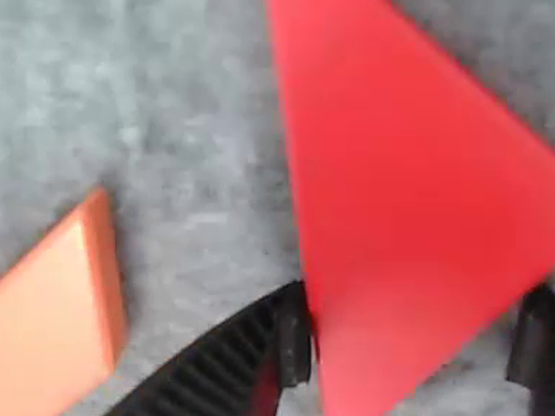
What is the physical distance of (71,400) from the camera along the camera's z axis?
0.125 m

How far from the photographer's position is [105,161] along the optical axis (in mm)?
105

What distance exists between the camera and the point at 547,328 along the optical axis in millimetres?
99

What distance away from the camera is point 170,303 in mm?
117

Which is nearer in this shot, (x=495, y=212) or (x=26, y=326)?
(x=495, y=212)

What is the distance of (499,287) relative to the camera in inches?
3.94

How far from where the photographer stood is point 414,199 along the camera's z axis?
95mm

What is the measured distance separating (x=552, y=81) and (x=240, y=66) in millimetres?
45

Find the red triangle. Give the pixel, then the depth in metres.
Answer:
(418, 174), 0.093 metres

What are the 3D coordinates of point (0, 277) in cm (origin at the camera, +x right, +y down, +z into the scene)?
(-4.6, 1.2, 11.7)

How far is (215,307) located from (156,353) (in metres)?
0.016

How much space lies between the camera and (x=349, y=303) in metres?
0.107

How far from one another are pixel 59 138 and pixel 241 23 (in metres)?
0.034

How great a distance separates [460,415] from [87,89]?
86 millimetres

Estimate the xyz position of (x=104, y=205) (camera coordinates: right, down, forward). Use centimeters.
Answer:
(-2.7, 0.0, 10.8)

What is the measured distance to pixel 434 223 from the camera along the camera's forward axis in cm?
9.7
